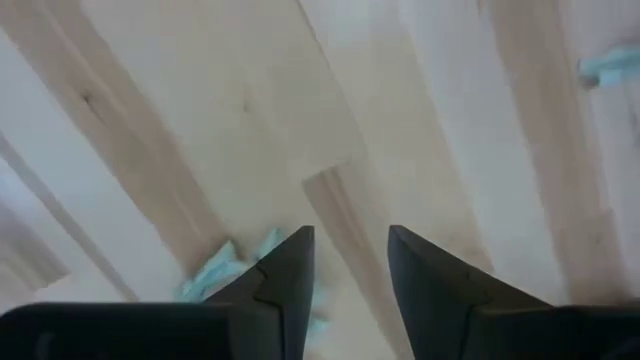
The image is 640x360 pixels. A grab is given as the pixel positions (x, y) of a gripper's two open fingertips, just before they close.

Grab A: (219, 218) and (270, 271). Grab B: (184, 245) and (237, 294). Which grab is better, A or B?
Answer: B

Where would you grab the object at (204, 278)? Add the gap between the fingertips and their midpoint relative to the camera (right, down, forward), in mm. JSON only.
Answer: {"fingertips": [[188, 251], [234, 290]], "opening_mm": 39, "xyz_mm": [-67, 55, 200]}

